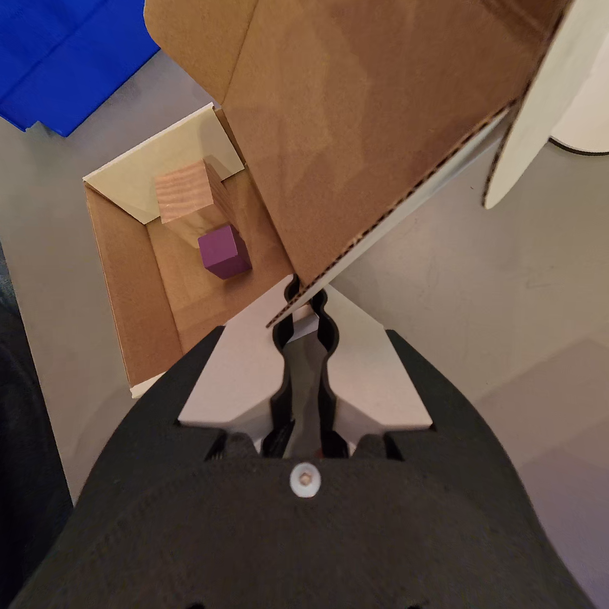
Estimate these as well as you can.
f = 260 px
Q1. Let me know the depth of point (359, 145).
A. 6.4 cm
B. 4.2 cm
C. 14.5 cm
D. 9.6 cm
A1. D

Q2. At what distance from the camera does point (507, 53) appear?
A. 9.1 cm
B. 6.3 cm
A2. B

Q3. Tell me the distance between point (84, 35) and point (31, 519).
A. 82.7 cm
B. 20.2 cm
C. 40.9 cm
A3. C

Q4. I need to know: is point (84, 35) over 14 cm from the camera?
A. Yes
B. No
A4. A

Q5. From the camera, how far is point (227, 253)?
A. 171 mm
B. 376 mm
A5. A

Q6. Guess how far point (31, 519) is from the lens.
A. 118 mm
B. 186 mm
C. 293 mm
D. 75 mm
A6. B

